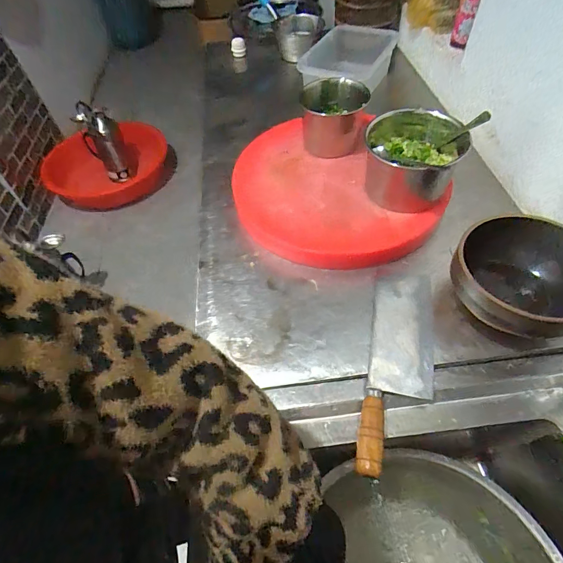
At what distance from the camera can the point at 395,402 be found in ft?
1.553

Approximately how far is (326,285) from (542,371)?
12.79 inches

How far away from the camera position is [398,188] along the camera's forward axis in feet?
1.930

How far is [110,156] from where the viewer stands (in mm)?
1821

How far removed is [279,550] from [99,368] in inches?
7.38

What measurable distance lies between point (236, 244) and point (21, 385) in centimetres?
49.2

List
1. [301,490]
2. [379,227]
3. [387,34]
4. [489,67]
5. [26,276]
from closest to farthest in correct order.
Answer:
[26,276]
[301,490]
[379,227]
[489,67]
[387,34]

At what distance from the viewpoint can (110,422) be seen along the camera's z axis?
197 millimetres

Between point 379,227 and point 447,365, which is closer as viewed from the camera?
point 447,365

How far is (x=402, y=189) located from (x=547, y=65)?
0.280 m

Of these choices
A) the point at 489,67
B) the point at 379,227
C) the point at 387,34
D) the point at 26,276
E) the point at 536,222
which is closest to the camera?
the point at 26,276

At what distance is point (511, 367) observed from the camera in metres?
0.487

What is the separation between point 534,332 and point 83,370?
0.475 metres

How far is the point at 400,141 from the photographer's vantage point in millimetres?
607

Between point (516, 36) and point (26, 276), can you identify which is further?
point (516, 36)

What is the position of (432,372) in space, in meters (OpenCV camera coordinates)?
(0.208, 0.125, 0.482)

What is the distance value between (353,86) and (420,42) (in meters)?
0.381

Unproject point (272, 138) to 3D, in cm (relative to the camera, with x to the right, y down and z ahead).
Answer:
(-1.8, -28.8, 70.4)

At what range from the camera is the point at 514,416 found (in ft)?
1.488

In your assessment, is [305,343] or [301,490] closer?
[301,490]

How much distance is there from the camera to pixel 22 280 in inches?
6.90

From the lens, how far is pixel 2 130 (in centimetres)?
171.1

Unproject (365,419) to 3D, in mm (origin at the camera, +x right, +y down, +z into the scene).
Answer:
(104, 172, 435)
